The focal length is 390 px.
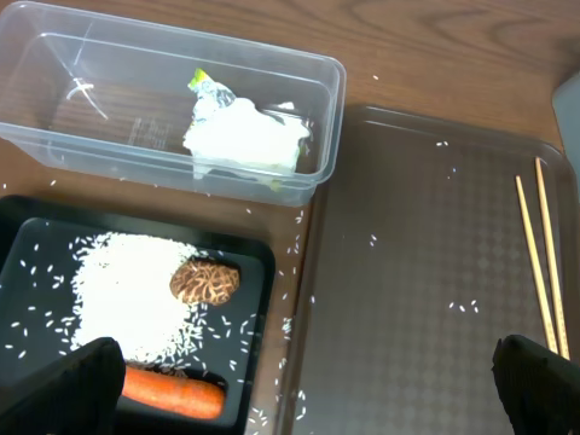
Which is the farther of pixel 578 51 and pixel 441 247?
pixel 578 51

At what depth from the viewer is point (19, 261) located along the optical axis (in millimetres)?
388

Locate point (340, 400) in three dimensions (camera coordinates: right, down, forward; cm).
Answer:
(4.7, 17.1, 36.4)

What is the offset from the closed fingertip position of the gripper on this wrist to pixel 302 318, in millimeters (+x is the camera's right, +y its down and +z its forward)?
(9, 65, 290)

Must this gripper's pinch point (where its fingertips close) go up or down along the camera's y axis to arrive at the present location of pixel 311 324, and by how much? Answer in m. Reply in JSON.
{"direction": "down", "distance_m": 0.071}

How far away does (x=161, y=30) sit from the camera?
0.373 meters

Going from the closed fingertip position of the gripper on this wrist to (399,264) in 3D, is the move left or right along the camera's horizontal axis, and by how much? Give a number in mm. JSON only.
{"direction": "right", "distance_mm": 111}

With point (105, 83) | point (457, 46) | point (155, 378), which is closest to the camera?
point (155, 378)

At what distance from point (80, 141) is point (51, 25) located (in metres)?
0.141

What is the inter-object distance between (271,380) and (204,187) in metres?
0.197

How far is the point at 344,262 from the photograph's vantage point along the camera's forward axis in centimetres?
40.5

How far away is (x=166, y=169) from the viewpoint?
368mm

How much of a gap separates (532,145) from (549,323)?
0.688ft

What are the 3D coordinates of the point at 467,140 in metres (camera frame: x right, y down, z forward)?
(0.212, -0.092, 0.458)

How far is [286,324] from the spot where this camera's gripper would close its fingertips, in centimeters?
29.8

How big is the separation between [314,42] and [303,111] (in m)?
0.125

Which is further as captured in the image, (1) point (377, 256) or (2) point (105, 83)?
(2) point (105, 83)

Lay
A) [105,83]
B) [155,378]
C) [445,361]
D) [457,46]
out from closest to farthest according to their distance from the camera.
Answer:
[155,378] → [445,361] → [105,83] → [457,46]

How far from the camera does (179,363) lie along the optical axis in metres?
0.366

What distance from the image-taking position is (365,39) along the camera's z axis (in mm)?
502

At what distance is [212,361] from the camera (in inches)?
14.47

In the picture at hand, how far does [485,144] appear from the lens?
45.7 centimetres

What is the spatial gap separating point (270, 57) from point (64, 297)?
0.300 meters

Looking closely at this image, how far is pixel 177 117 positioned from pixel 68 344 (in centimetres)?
25.4

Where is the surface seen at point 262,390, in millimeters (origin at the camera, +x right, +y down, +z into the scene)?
(-25, 161, 365)

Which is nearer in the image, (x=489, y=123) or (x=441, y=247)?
(x=441, y=247)

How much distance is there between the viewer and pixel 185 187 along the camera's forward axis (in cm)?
41.1
